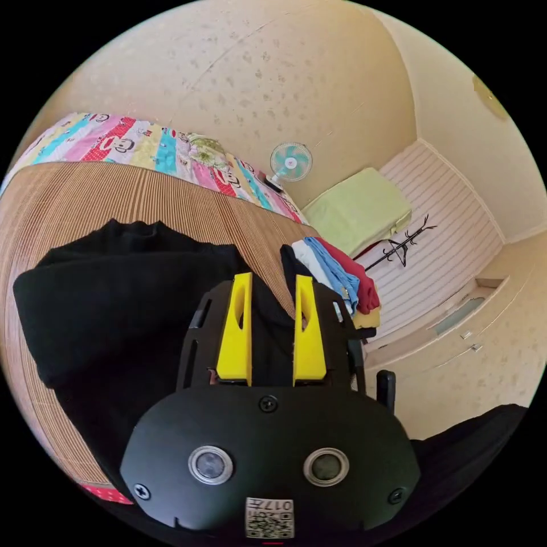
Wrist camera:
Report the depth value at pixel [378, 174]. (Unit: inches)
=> roughly 69.5 in
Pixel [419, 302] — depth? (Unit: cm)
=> roughly 176.4 cm
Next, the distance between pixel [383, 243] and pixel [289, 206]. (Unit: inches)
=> roughly 64.1 in
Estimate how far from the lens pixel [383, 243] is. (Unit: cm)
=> roughly 201.0 cm
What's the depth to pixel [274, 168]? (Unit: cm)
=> roughly 124.0 cm
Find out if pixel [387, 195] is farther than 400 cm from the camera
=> nope
